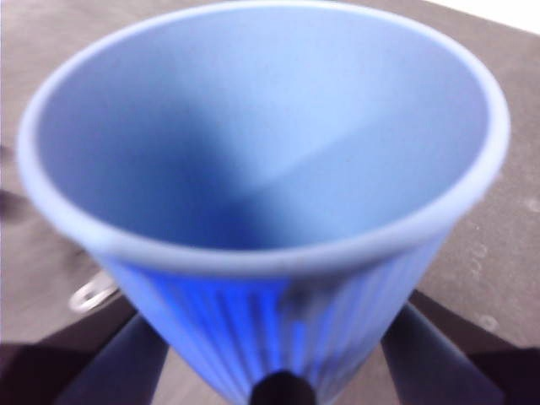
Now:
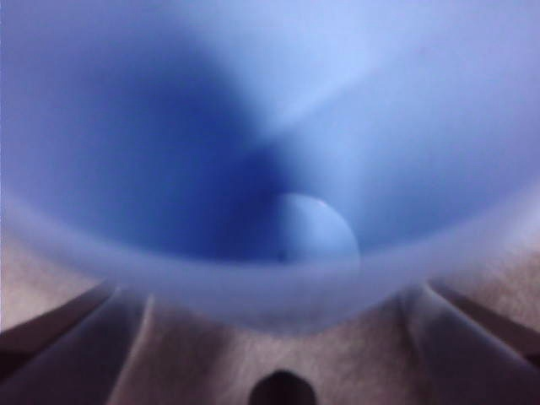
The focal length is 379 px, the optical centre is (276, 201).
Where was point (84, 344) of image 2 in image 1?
on the gripper
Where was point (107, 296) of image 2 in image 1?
on the gripper
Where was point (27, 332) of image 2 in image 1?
on the gripper
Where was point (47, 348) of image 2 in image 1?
on the gripper
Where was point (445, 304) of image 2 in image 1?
on the gripper
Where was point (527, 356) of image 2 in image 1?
on the gripper
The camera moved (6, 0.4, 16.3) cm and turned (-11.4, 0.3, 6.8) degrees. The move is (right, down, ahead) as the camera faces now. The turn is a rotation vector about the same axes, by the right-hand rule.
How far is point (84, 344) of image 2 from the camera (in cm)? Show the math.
In image 1: it moves with the camera, so can't triangulate
Estimated depth ≈ 8.9 cm
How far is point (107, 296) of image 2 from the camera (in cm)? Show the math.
In image 1: it moves with the camera, so can't triangulate
Estimated depth ≈ 10.3 cm
